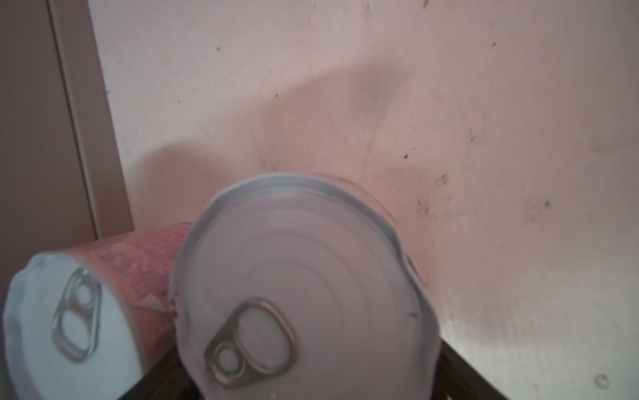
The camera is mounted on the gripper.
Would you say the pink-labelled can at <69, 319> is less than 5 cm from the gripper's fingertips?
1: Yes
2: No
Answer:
2
